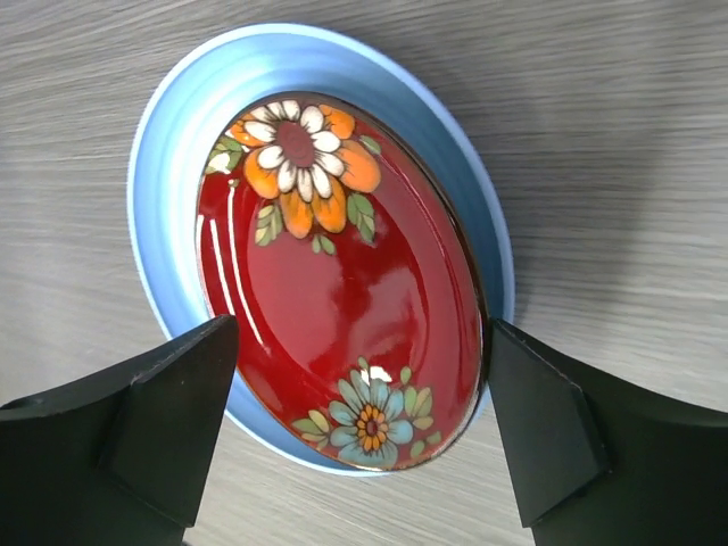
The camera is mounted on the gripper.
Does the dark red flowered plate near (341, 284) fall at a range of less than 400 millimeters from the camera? yes
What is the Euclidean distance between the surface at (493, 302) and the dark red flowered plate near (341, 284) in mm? about 53 millimeters
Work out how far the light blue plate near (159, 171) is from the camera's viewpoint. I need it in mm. about 218 millimeters
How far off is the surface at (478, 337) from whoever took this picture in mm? about 137 millimeters
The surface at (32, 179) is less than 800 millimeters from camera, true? yes
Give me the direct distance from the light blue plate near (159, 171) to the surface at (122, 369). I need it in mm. about 149 millimeters
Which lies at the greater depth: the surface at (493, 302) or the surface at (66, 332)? the surface at (66, 332)
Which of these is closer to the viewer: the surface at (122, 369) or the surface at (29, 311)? the surface at (122, 369)
